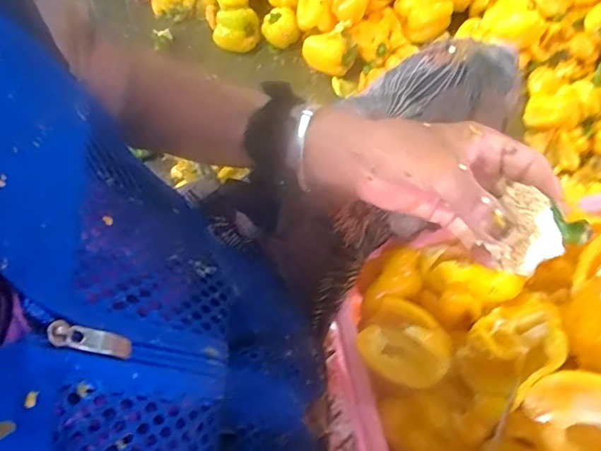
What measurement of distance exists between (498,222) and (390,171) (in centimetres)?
7.0

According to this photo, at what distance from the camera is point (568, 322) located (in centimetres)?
42.2

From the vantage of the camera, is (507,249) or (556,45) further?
(556,45)

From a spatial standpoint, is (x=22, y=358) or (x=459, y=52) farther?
(x=459, y=52)

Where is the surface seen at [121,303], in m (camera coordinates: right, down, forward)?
(-0.074, 0.032, 0.207)

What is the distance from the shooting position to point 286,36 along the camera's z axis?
1.021 meters

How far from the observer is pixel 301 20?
1.003m

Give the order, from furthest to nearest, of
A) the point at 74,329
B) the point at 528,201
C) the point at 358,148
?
the point at 358,148 → the point at 528,201 → the point at 74,329

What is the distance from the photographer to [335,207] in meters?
0.448

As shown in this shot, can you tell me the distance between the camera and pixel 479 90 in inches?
16.31

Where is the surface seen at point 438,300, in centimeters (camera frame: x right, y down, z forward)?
(12.9, 7.1, 47.3)

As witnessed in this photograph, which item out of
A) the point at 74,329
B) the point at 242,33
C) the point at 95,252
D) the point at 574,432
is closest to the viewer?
the point at 74,329

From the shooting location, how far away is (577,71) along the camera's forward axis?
899mm

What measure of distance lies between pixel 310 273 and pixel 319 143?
0.520 feet

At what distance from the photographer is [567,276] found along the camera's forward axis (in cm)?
49.0

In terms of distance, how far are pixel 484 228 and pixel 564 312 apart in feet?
0.636

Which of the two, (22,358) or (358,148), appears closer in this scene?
(22,358)

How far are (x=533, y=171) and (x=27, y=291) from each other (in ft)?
0.955

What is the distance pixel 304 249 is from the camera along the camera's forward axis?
1.527 feet

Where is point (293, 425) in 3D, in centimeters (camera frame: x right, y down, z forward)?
(-0.5, 13.7, 34.3)

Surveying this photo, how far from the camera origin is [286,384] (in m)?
0.344

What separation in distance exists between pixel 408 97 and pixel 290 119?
0.420 feet

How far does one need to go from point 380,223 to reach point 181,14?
873 millimetres
